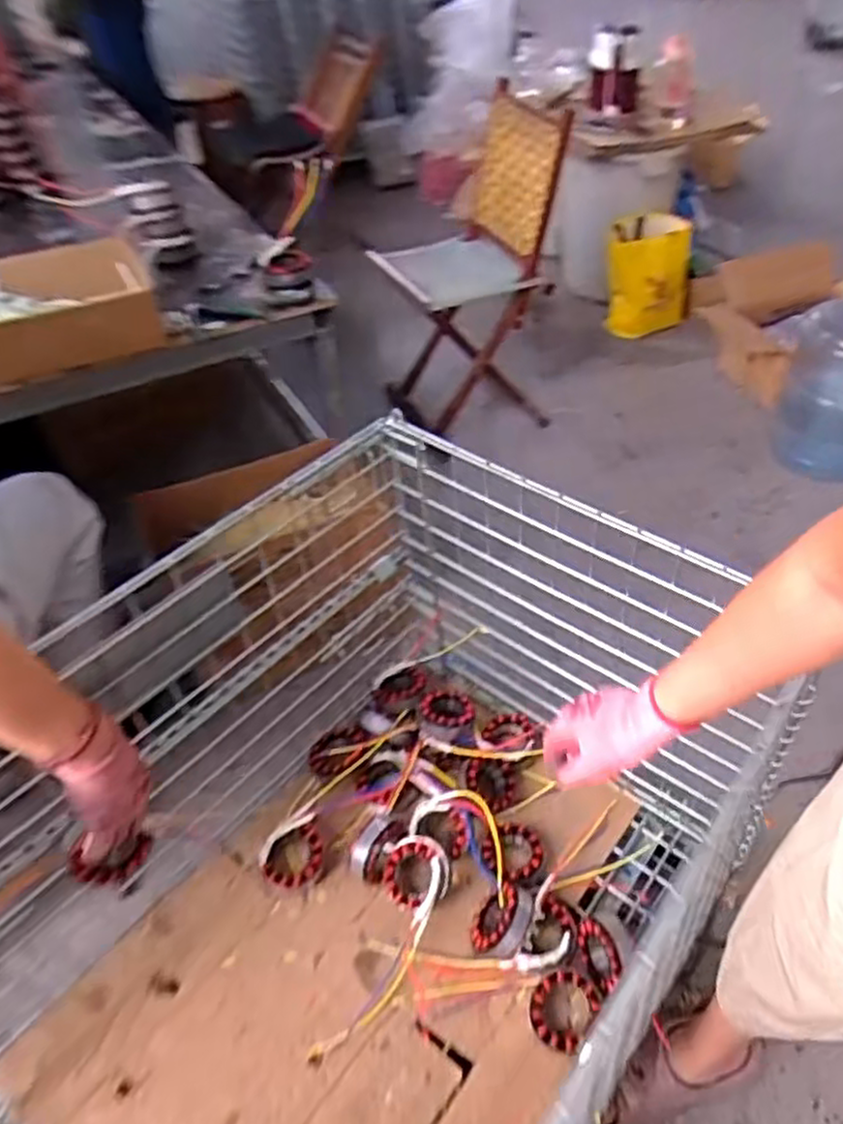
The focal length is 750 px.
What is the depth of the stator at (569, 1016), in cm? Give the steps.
Edge pixels: (581, 973), (543, 1044)
True span ≈ 9.7 cm
Apparent span = √((581 − 543)² + (1044 − 973)²) = 81 px
Depth = focal length × true span ÷ apparent span = 750 × 9.7 ÷ 81 = 89.8 cm
